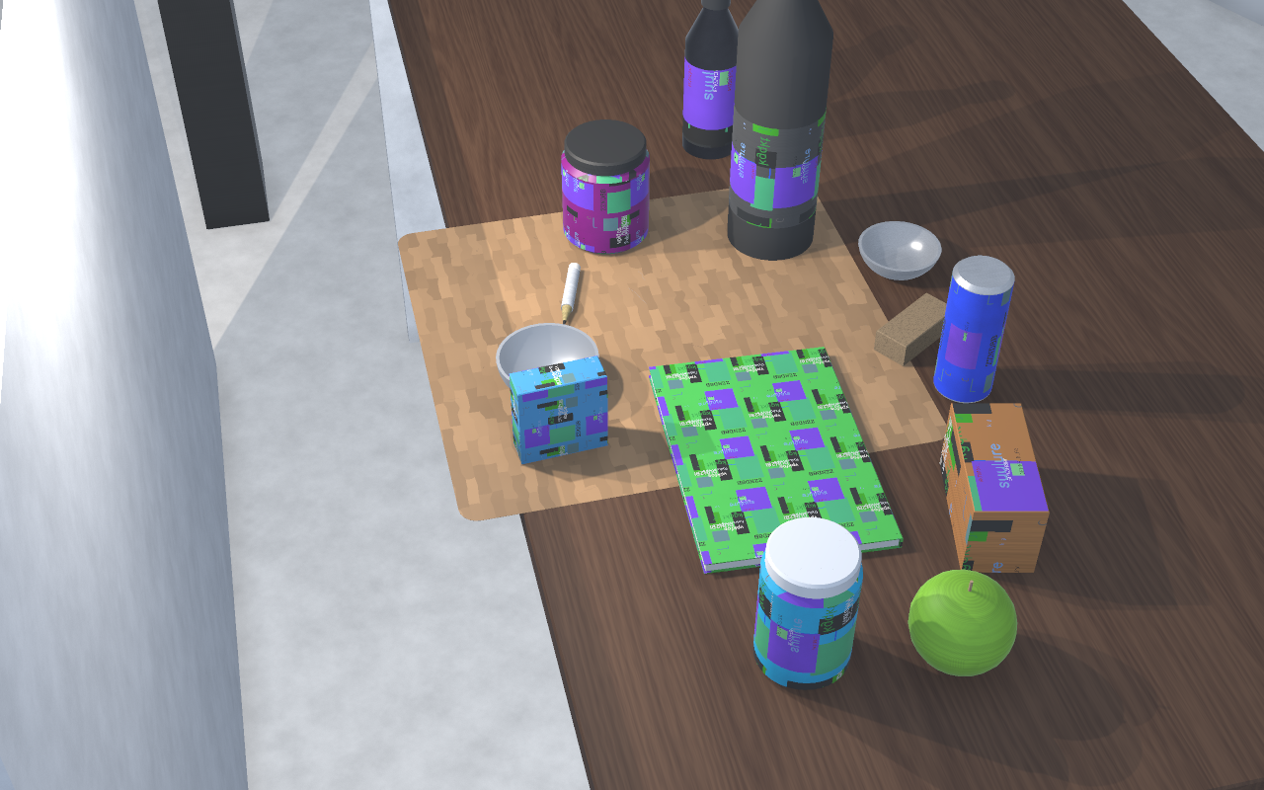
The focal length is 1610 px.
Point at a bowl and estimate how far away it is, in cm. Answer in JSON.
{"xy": [899, 250], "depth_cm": 161.9}
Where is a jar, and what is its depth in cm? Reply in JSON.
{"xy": [605, 187], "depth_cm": 155.7}
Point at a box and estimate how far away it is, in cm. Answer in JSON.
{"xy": [559, 409], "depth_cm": 136.8}
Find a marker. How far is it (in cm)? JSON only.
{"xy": [570, 290], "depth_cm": 155.8}
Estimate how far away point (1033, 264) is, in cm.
161.1
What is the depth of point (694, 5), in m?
1.991
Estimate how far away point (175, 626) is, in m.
1.587
